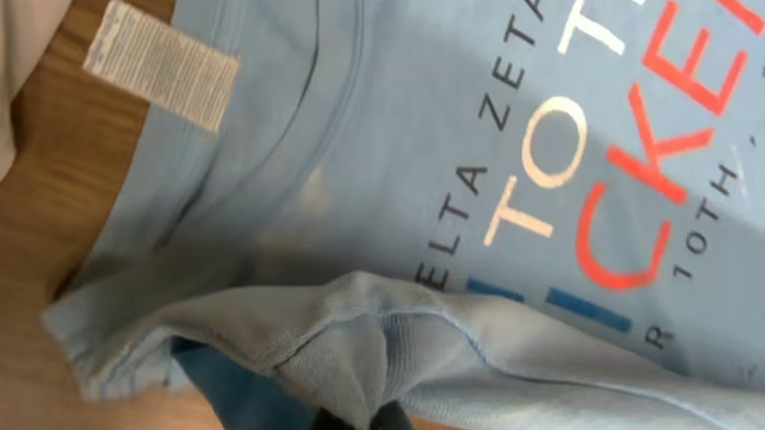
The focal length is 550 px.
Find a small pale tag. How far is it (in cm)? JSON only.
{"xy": [147, 56], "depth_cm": 19.3}
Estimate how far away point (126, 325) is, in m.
0.20
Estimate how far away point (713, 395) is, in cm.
28.4
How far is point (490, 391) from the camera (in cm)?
24.4
